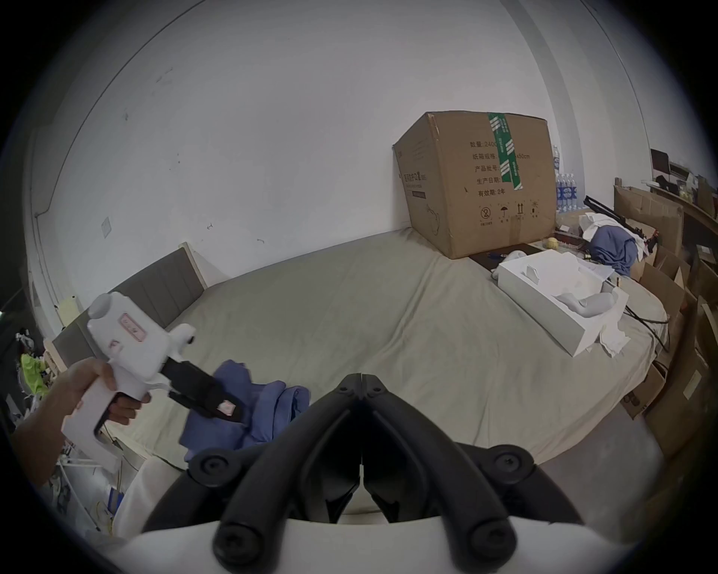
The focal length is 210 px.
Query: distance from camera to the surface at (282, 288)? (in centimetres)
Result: The surface at (282, 288) sits about 83.9 centimetres away.
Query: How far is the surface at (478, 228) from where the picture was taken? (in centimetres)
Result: The surface at (478, 228) sits about 63.8 centimetres away.
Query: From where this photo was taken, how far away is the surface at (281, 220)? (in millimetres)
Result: The camera is 1203 millimetres from the surface at (281, 220).
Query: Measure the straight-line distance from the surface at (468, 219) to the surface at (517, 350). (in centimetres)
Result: Somewhere around 47.7 centimetres.
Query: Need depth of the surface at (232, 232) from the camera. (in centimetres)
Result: Roughly 121.3 centimetres from the viewpoint.
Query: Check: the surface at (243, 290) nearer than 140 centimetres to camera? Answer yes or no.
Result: Yes
